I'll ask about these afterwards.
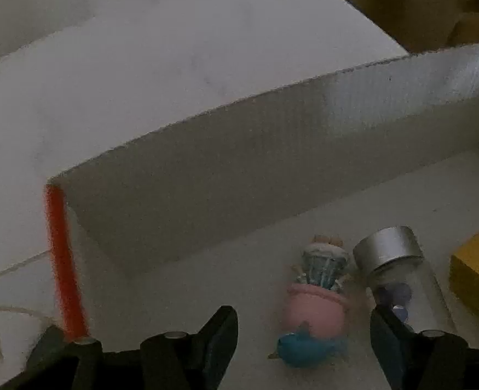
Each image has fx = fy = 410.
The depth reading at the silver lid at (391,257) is 8.3 inches.
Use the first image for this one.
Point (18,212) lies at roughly 11.9 inches from the camera.
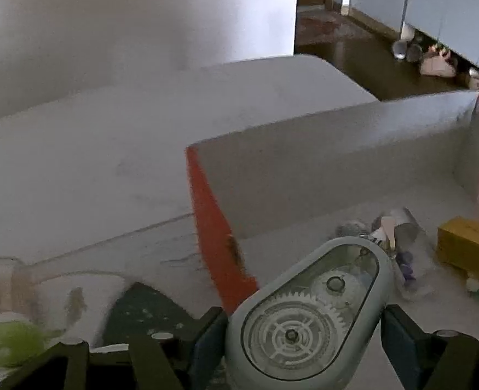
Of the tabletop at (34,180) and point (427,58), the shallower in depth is the tabletop at (34,180).
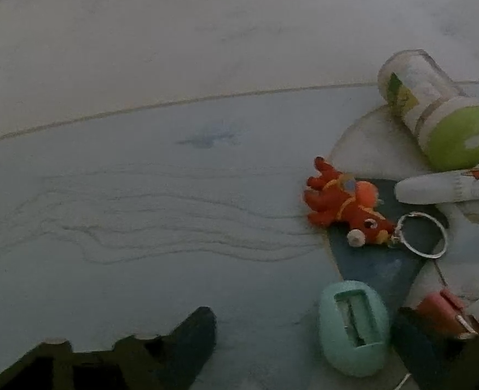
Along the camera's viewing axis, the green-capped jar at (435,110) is 8.2 inches out.
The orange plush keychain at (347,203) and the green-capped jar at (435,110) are 3.1 inches apart.
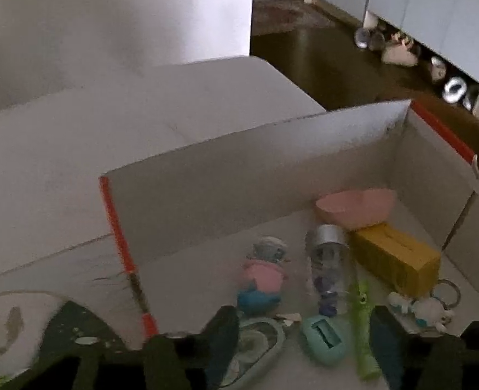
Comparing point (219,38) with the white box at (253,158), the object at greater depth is point (219,38).
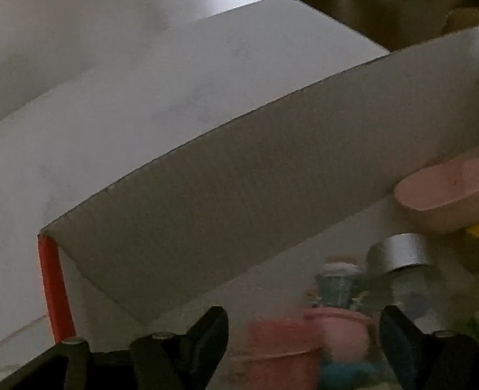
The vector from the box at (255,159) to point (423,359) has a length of 4.8 inches.
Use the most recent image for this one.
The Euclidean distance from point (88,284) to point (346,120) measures 5.9 inches.
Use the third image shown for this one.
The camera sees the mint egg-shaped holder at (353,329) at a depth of 5.7 inches.
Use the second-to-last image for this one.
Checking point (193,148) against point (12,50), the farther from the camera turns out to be point (12,50).
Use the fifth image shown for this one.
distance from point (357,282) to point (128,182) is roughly 4.8 inches
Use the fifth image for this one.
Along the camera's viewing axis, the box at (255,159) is 7.7 inches out.
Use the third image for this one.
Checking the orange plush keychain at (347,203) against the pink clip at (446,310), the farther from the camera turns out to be the orange plush keychain.
